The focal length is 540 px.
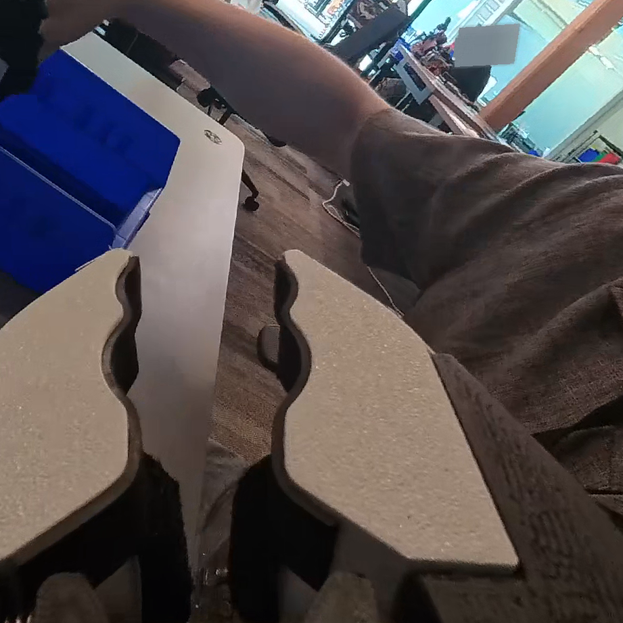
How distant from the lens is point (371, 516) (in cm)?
7.0

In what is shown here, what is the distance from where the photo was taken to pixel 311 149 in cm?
53.5

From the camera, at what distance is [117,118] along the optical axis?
51.1 cm

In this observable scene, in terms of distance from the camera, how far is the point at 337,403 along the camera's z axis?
86 mm

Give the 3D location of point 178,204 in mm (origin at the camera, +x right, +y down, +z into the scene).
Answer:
(-170, -135, 660)

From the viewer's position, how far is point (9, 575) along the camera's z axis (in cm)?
5.7

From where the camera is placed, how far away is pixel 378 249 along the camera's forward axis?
0.540 meters

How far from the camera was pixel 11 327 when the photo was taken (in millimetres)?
91

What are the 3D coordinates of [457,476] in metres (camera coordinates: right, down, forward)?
(0.018, 0.022, 0.077)

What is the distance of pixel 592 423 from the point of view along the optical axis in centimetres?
34.5

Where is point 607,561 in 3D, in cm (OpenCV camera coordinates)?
(3.2, 2.8, 7.0)

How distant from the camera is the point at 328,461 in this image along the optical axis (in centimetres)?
7.6
